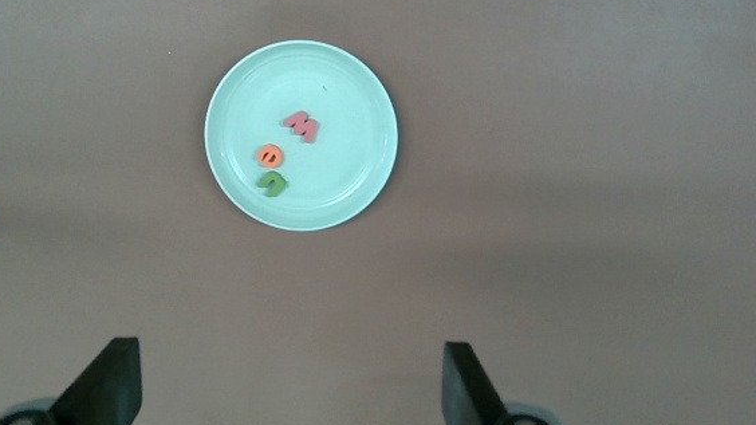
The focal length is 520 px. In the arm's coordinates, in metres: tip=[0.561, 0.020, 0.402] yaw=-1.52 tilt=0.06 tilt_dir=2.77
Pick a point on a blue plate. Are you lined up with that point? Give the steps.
Blue plate: at (334, 174)
Spot straight below the gripper: (326, 155)
Offset right in the picture ≈ 0.008 m
Offset up in the picture ≈ -0.021 m
Picture right, in the arm's axes = (cos(yaw), sin(yaw)) = (cos(-1.52), sin(-1.52)) = (0.051, -0.999)
Picture up, in the arm's axes = (-sin(yaw), cos(yaw)) = (0.999, 0.051)
Move = offset right * picture right + offset up * picture up = 0.008 * (0.051, -0.999) + (-0.021) * (0.999, 0.051) = (-0.021, -0.009) m
Target = tip + move = (0.561, 0.020) + (-0.021, -0.009) = (0.540, 0.011) m
Length of the move = sqrt((-0.021)^2 + (-0.009)^2) = 0.023 m
Lined up (within 0.02 m)? 0.023 >= 0.02, so no
